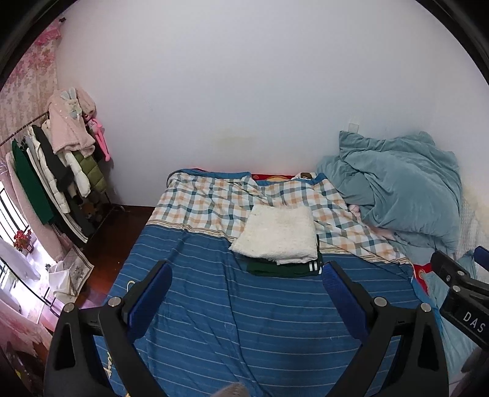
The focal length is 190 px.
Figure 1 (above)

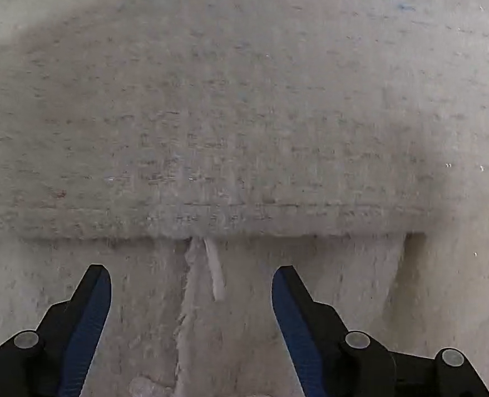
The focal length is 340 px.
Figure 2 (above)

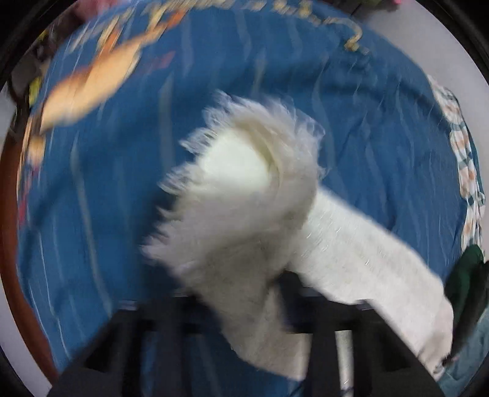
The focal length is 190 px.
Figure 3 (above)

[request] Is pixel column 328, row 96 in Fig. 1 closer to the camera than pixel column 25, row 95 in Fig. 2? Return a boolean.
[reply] false
